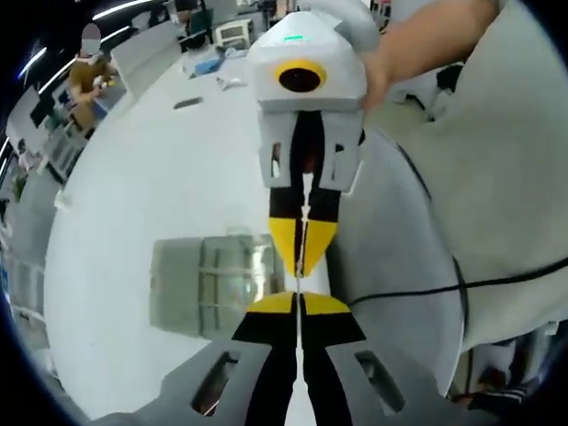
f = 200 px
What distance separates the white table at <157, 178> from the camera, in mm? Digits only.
418

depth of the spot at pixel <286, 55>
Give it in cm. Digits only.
7.1

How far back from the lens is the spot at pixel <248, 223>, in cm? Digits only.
35.3

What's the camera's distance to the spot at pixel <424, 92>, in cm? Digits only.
176.4

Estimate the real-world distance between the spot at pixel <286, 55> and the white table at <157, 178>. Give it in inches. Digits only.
18.7

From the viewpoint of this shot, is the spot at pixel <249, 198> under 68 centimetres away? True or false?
true

